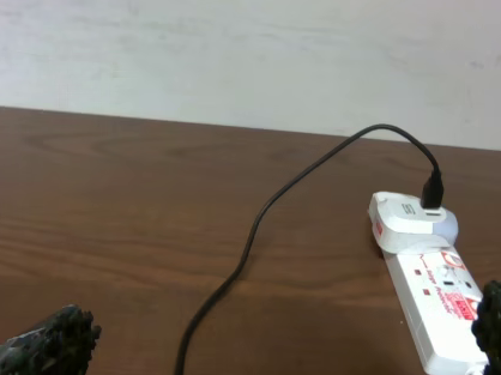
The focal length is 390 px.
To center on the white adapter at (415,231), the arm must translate right.
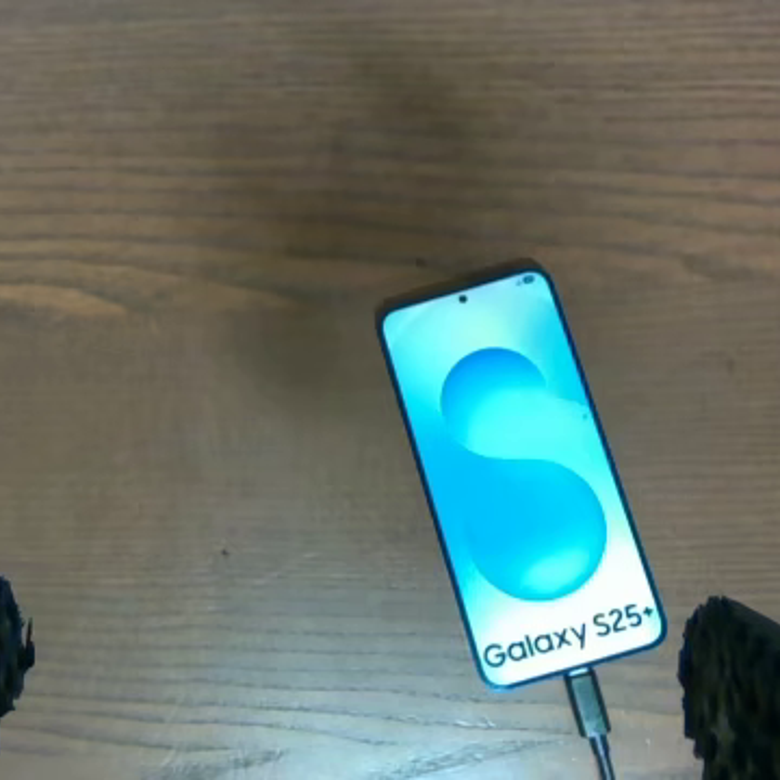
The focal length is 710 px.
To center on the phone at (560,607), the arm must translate right.
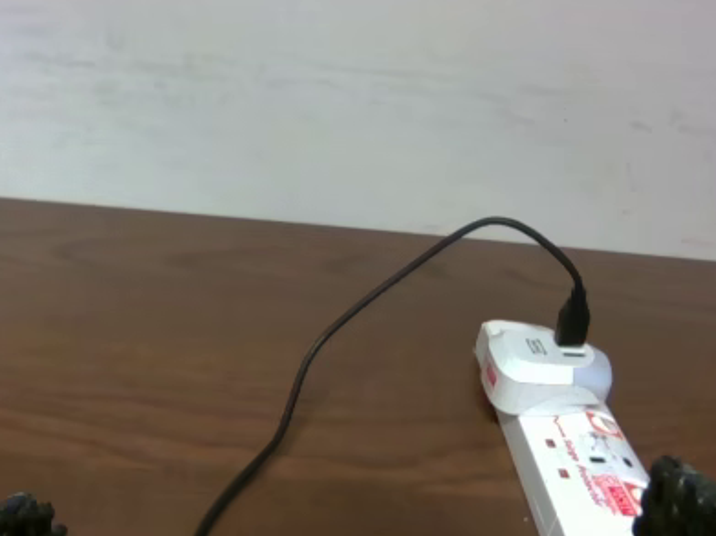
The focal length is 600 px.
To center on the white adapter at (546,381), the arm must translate right.
